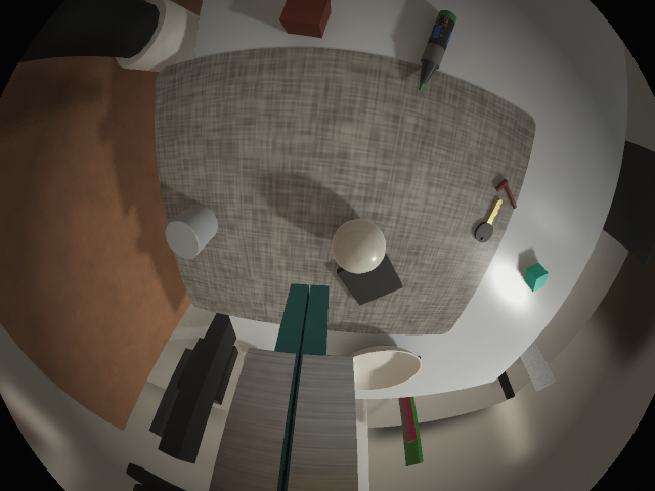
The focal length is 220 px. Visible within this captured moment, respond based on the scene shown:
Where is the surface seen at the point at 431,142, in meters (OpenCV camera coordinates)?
(0.095, -0.094, 0.174)

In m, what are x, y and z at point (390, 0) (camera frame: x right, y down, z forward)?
(0.056, -0.216, 0.105)

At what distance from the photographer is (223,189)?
8.12 inches

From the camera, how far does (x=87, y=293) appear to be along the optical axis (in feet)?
0.85

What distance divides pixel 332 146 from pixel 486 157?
0.16m

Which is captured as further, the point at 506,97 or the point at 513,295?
the point at 513,295

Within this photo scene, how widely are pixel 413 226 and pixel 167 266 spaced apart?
2.203 ft

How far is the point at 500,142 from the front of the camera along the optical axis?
0.534 feet

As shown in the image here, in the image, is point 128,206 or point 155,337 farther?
point 155,337

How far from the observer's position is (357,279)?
0.25m

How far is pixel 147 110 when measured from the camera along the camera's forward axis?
1.189 ft

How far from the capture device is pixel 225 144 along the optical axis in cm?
18.3

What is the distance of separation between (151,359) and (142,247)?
32.6 centimetres

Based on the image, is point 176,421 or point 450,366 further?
point 176,421

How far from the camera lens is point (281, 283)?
10.43 inches

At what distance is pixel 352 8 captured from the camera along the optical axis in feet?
0.37

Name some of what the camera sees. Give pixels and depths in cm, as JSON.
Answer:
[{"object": "cylinder", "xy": [191, 230], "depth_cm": 18.2}, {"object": "tile", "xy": [372, 281], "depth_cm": 24.7}, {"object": "block", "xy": [306, 16], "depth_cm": 10.2}, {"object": "marker", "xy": [436, 45], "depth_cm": 11.4}, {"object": "bowl", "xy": [384, 367], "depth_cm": 35.6}, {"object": "ball", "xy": [358, 246], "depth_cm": 17.9}]

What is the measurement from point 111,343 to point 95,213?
29.4 cm
